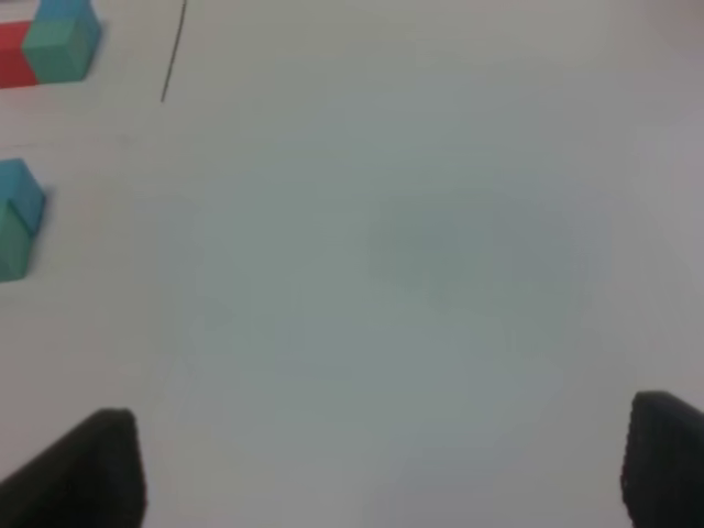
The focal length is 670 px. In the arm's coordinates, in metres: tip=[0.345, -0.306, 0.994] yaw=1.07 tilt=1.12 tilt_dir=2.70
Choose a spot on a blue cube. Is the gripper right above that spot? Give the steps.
Blue cube: pixel (20, 191)
Spot straight below the gripper: below the picture
Error right in the picture ≈ -0.244 m
Error up in the picture ≈ 0.289 m
Picture right, in the arm's axes = (cos(yaw), sin(yaw)) = (cos(1.07), sin(1.07)) = (0.480, 0.877)
Picture up, in the arm's axes = (-sin(yaw), cos(yaw)) = (-0.877, 0.480)
Move = error right * picture right + error up * picture up = -0.244 * (0.480, 0.877) + 0.289 * (-0.877, 0.480) = (-0.371, -0.075) m
Target = tip + move = (0.345, -0.306) + (-0.371, -0.075) = (-0.026, -0.381) m
Length of the move = sqrt((-0.371)^2 + (-0.075)^2) = 0.379 m
Lined up (within 0.02 m)? 0.379 >= 0.02, so no
